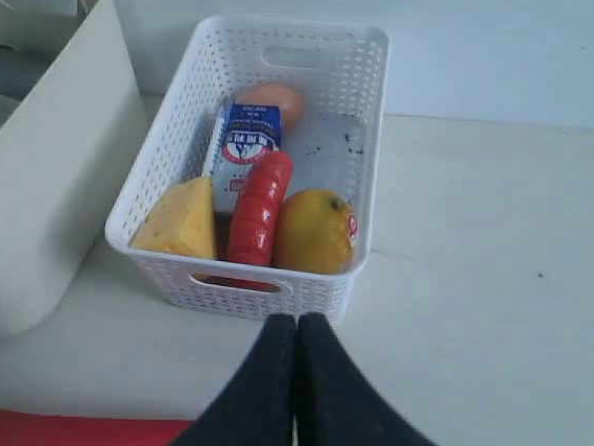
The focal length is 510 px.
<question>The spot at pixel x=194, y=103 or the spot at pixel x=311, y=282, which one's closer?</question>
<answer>the spot at pixel x=311, y=282</answer>
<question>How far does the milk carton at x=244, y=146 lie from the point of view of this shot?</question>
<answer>~35.9cm</answer>
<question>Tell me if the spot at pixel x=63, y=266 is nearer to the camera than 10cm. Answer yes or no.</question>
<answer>no</answer>
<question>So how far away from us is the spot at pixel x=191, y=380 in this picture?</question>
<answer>~32.6cm</answer>
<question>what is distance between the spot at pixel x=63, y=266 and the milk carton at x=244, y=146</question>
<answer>~14.5cm</answer>
